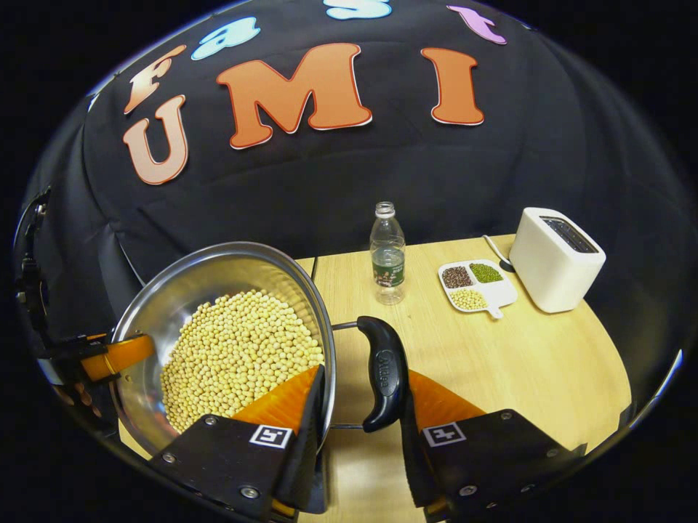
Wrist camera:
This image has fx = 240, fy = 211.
The z-distance from the camera to point (144, 298) is 0.20 metres.
Straight-line distance, point (456, 168) to point (352, 346): 0.62 metres.
In the real scene, point (243, 214) and point (416, 410) are separated by 0.74 metres, point to point.
Checking point (456, 168) against point (363, 298), the farther from the camera turns out to be point (456, 168).
A string stretched from point (144, 298) to point (363, 298) would measure 0.39 metres.
From the camera's viewpoint, the closer of point (352, 346) and point (416, 410) is point (416, 410).
Seen from the camera, point (243, 220) lies at a depth of 0.70 metres.
